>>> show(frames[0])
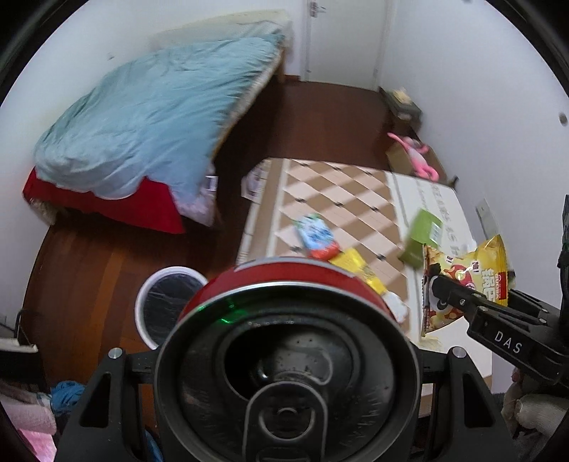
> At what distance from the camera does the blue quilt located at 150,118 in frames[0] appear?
19.9 in.
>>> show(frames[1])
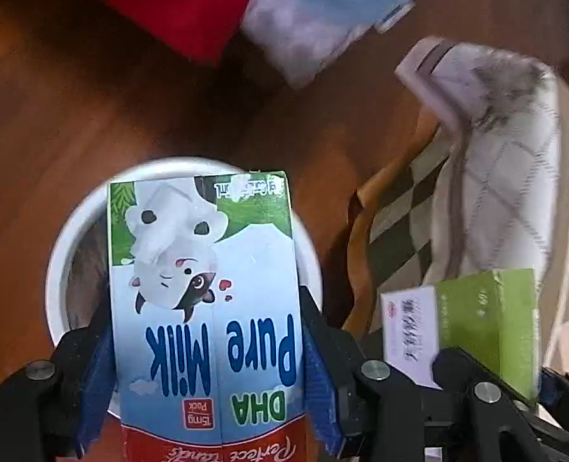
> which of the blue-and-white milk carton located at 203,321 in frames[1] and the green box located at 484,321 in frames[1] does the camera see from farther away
The green box.
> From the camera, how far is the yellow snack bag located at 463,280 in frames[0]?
5.2 in.
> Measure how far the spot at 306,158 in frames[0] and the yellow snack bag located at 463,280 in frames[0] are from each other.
47.3 in.
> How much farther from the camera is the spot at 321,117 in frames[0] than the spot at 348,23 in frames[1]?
44.6 in.
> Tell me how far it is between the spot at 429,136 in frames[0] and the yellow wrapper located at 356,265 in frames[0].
55.9 in.
